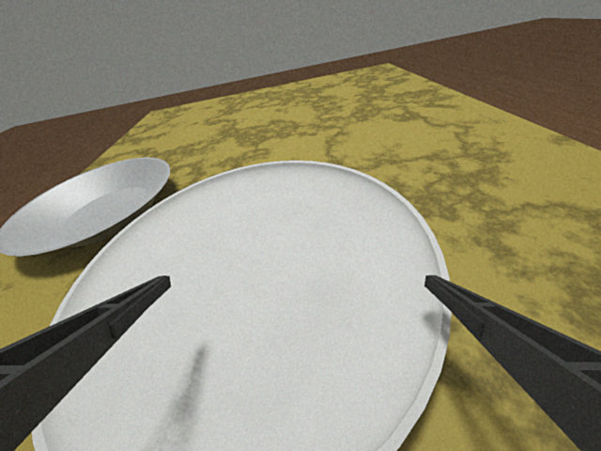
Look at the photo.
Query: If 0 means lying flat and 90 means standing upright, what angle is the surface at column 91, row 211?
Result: 0°
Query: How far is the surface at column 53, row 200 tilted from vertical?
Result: 54°
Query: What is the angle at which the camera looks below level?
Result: 43°
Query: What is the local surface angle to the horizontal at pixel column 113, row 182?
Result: 32°
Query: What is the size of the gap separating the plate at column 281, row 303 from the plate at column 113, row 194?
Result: 7 mm
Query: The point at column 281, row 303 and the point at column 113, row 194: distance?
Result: 250 mm
